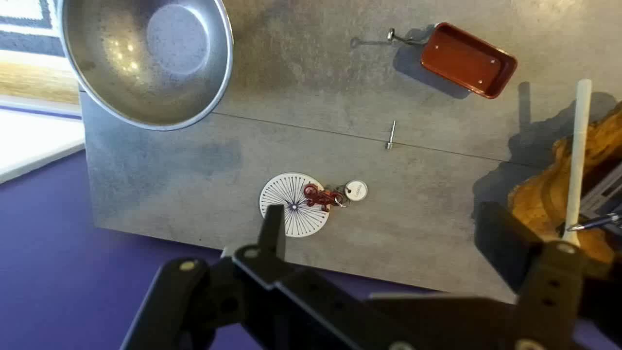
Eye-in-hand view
Q1. Estimate the physical length of the open bed from the picture. Use centimetres. Answer in a sentence.
A1. That's around 9.9 centimetres.

Q2. If you measured straight from the open bed at pixel (469,61) to the wooden spoon at pixel (578,155) with a ruler, what would you get (centimetres)? Tell me briefly.
A2. About 15.4 centimetres apart.

Q3. Estimate depth: the wooden spoon. Use centimetres. Tell me briefly.
A3. Approximately 38.3 centimetres.

